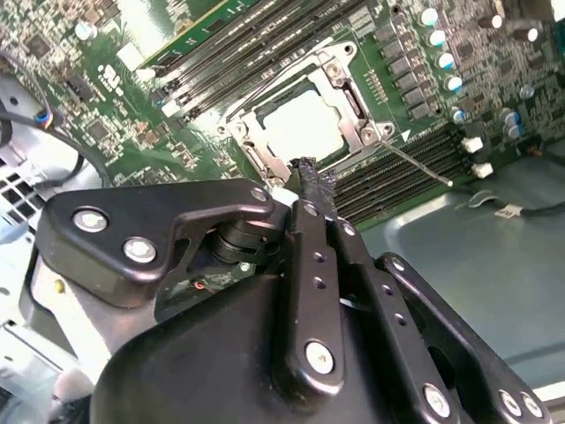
The range from the camera to the cover located at [349, 87] is 21.4 centimeters.
The distance between the camera and the spot at pixel [286, 245] comes out to 10.2 centimeters.
The 3D distance between the cover located at [349, 87] and the spot at pixel [16, 233] comes to 21.2 centimeters.
Looking through the camera, the spot at pixel [90, 307] is about 6.7 centimeters away.
Relative to the camera, the spot at pixel [396, 329] sits at a depth of 7.7 centimeters.
The estimated distance from the spot at pixel [286, 245] to the spot at pixel [445, 88] is 16.8 centimeters.
The actual distance between the spot at pixel [71, 56] and the spot at pixel [90, 307] is close to 21.1 centimeters.
